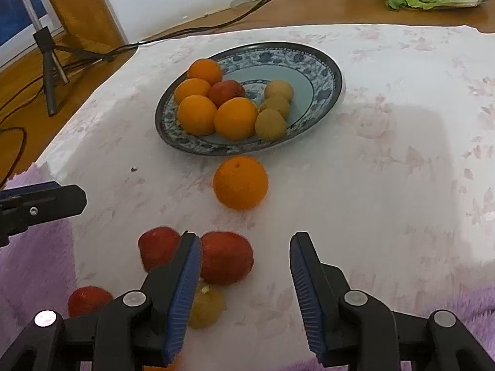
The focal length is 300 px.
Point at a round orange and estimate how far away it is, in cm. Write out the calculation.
Location: (240, 180)
Endpoints: (212, 183), (268, 183)
Size in pixels = 268 - 212 = 56 px
Actual size ≈ 3.6 cm
Distance from the camera = focal length * actual size / size in pixels = 300 * 3.6 / 56 = 19.3 cm
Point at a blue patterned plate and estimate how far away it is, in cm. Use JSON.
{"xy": [314, 75], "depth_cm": 28.0}
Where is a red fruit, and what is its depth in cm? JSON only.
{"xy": [86, 300], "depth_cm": 15.3}
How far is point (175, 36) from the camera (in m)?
0.48
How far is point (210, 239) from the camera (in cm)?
16.3
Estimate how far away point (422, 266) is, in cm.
14.5
